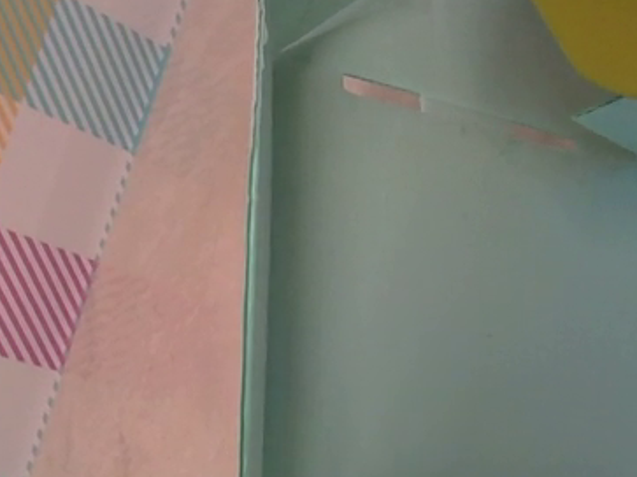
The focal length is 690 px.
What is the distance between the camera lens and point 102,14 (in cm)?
51.4

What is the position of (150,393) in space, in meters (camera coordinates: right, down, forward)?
(-0.089, 0.082, 0.353)

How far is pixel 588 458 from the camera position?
144mm

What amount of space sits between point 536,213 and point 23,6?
0.434m

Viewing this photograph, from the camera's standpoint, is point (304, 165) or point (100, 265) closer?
point (304, 165)

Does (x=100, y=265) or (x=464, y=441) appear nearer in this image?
(x=464, y=441)

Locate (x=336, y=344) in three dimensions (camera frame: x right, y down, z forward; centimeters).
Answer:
(0.3, 2.1, 13.5)

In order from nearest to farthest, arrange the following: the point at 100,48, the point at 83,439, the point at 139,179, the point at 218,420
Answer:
1. the point at 218,420
2. the point at 83,439
3. the point at 139,179
4. the point at 100,48

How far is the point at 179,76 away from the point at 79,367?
0.682 feet

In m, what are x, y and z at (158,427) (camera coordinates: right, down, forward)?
(-0.080, 0.095, 0.335)

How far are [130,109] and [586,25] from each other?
44.7 cm

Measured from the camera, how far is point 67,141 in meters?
0.498

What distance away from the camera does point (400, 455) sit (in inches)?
5.08

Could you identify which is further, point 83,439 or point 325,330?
point 83,439

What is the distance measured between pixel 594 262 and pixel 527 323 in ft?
0.085

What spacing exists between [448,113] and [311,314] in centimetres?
6.5

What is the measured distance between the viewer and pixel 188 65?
1.538 ft

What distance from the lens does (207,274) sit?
1.151 feet

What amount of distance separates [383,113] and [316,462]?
0.083 meters

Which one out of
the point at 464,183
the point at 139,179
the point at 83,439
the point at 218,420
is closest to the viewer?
the point at 464,183

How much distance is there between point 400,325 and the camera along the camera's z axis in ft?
0.467

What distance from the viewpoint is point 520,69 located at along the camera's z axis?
0.185 m

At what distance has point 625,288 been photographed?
6.53 inches
